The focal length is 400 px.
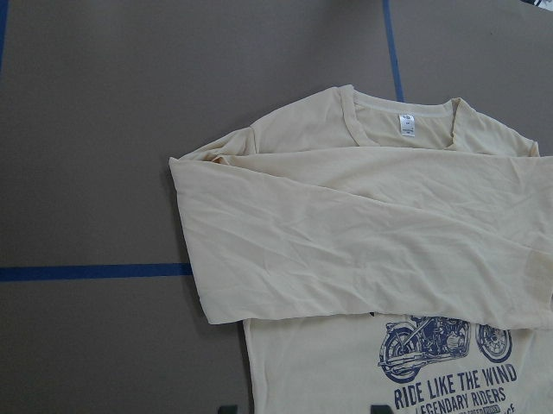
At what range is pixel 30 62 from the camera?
12.80 inches

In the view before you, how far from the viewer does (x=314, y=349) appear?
352 mm

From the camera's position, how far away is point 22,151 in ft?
1.005

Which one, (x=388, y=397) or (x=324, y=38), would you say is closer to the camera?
(x=388, y=397)

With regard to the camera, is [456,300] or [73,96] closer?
[73,96]

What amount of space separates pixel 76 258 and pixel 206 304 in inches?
4.10

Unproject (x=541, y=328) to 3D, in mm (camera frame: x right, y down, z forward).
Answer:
(304, 137, 460)

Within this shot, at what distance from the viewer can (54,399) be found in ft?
0.900

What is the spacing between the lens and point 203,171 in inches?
13.71

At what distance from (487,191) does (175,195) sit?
1.198ft

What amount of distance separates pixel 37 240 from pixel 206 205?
0.419 ft

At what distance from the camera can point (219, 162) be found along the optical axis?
35.8 centimetres

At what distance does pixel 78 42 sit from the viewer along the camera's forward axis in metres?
0.344

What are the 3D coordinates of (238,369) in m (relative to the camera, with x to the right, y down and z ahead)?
(-0.031, 0.130, 0.325)

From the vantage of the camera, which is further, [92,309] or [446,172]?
[446,172]

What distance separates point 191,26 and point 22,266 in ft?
0.860

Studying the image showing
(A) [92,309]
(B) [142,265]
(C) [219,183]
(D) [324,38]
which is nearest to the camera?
(A) [92,309]

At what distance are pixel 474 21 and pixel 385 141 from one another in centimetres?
27.4

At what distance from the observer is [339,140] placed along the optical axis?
41.8 centimetres

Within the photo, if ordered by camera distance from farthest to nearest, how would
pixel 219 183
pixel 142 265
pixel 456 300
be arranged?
pixel 456 300 > pixel 219 183 > pixel 142 265

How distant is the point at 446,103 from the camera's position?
1.626 feet

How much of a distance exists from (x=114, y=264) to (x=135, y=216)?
0.136 ft

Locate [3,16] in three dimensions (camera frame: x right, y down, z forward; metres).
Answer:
(-0.224, -0.158, 0.326)
